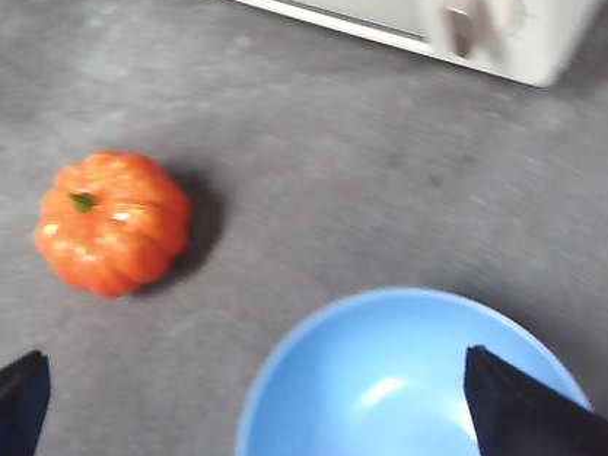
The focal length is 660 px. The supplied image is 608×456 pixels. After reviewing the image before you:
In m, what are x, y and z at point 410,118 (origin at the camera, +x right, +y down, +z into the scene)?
(0.059, -0.062, 0.373)

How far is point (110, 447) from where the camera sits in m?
0.341

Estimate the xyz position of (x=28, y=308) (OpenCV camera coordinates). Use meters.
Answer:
(-0.169, 0.049, 0.394)

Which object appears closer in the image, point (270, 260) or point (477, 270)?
point (477, 270)

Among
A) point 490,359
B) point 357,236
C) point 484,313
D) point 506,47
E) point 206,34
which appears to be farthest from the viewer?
point 206,34

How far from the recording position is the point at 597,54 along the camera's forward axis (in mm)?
355

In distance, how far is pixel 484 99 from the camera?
14.32 inches

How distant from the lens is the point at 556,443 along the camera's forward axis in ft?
0.306

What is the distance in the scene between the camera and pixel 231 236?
37.5 centimetres

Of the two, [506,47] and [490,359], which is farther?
[506,47]

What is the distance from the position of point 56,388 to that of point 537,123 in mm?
298

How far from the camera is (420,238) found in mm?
342

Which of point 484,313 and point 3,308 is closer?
point 484,313

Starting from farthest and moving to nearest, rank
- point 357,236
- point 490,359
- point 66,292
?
1. point 66,292
2. point 357,236
3. point 490,359

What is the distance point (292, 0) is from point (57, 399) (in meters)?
0.269

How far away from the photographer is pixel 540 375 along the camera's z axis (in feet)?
0.852

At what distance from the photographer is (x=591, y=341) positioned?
0.300 metres

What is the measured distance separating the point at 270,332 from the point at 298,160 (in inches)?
4.05

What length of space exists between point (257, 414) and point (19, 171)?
27.0 centimetres

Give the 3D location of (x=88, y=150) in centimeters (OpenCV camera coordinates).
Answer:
(-14.6, -5.2, 43.4)

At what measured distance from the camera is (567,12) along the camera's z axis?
29.8 cm

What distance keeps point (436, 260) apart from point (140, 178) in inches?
6.28

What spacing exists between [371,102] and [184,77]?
0.438 ft
